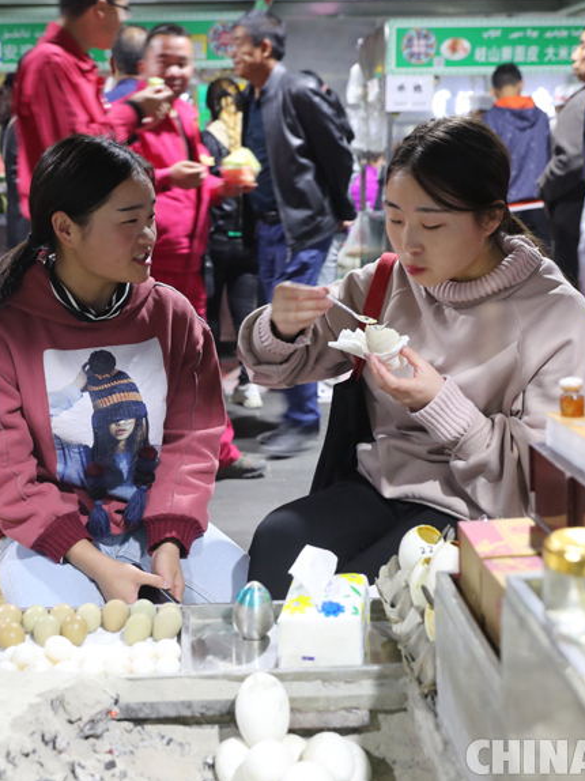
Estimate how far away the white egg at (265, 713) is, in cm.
103.2
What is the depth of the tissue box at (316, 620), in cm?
112.5
